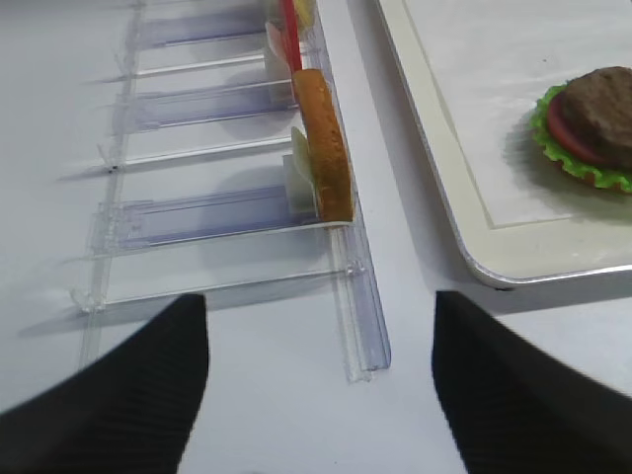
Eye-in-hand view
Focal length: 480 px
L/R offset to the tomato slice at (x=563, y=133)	16.4 centimeters right
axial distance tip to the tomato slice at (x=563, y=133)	21.7 centimeters
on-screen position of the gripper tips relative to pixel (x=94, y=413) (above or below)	above
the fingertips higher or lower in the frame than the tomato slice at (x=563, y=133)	lower
